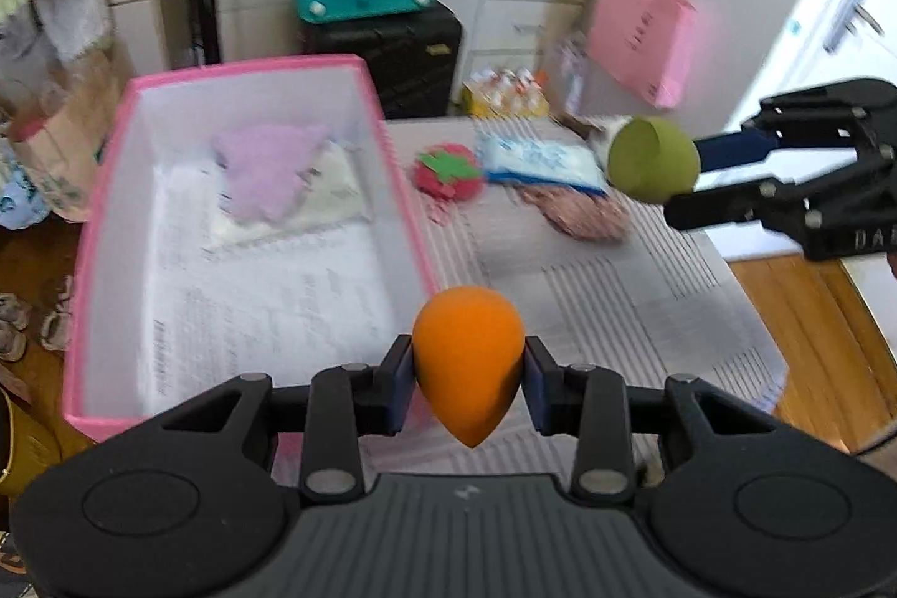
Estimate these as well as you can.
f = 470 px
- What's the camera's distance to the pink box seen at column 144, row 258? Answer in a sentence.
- The distance from the camera to the pink box seen at column 144, row 258 is 30.1 cm.
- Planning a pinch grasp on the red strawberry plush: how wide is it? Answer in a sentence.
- The real width of the red strawberry plush is roughly 6.2 cm.
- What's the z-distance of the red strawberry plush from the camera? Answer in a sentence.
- By my estimate, the red strawberry plush is 39.8 cm from the camera.
